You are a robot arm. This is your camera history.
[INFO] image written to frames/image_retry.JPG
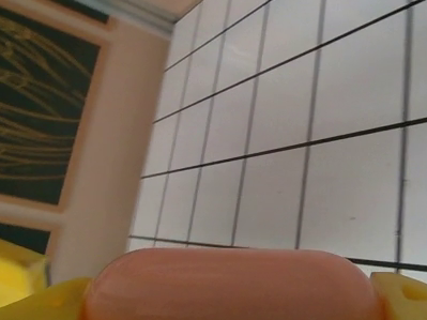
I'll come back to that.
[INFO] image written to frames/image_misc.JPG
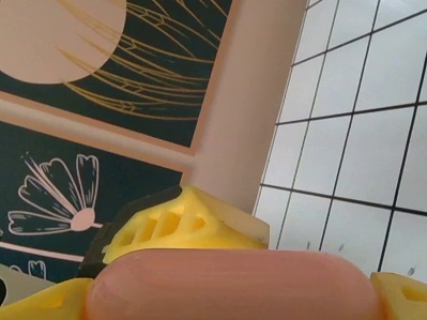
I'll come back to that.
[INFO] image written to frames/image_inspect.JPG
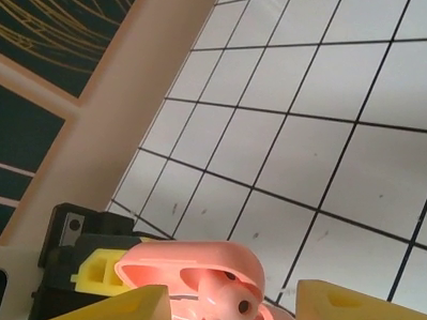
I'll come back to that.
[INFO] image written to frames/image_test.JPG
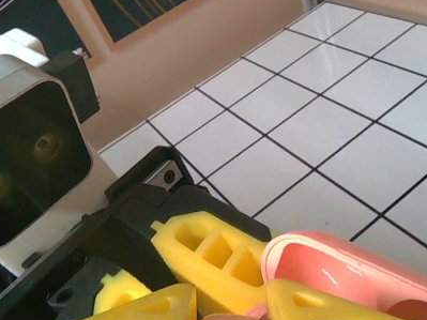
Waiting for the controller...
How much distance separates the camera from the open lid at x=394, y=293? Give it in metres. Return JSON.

{"result_m": 0.089}

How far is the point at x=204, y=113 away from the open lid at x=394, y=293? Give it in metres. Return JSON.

{"result_m": 0.578}

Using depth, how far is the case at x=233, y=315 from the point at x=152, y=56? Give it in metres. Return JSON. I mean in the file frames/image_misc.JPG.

{"result_m": 0.667}

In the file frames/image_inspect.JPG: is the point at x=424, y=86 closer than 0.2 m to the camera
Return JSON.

{"result": false}

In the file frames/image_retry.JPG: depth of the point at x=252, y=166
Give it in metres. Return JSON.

{"result_m": 0.454}

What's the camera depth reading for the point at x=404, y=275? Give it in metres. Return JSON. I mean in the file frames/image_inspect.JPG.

{"result_m": 0.335}

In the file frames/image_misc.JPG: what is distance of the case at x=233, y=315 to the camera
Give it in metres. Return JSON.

{"result_m": 0.074}

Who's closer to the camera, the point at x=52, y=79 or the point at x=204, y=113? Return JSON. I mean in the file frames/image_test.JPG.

{"result": "point at x=52, y=79"}

